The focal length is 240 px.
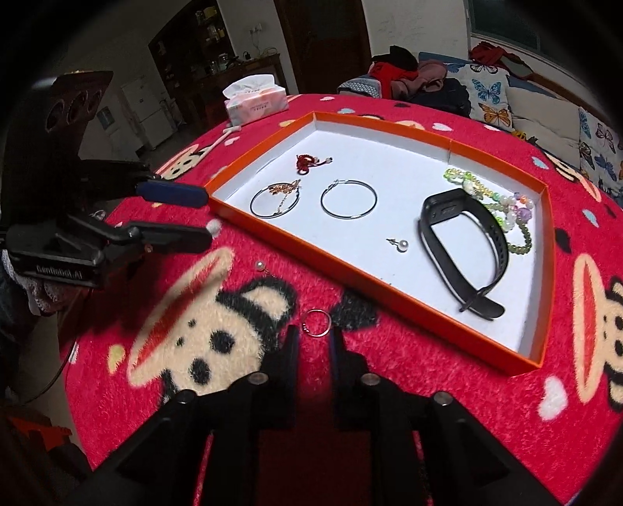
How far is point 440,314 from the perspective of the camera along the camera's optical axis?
0.345 feet

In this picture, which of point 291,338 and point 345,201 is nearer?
point 291,338

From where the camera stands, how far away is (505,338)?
11.3 centimetres

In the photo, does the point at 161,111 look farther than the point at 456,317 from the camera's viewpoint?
Yes

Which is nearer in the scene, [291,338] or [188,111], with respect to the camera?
[291,338]

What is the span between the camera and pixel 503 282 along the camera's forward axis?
13.3 centimetres

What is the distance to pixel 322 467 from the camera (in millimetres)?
95

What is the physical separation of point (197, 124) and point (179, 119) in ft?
5.901

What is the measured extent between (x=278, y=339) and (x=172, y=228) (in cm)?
9.3

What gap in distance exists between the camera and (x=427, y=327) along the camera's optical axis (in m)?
0.126

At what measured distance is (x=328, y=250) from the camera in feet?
0.580

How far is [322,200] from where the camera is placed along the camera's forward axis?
0.208m

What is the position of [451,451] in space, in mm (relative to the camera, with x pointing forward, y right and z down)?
(42, 37, 49)

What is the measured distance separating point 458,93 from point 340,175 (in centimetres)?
132.9

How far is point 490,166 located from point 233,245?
264mm

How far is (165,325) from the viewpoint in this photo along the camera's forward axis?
16.6 cm

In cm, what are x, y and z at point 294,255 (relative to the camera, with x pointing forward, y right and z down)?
(17.5, -1.3, -1.0)

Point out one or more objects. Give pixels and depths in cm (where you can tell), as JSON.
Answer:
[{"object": "red charm", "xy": [306, 163], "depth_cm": 24.4}, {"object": "orange tray", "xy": [394, 282]}, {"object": "tabletop", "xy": [234, 351], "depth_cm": 14.4}, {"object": "little silver ring", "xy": [316, 322]}, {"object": "black band", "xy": [464, 248]}]
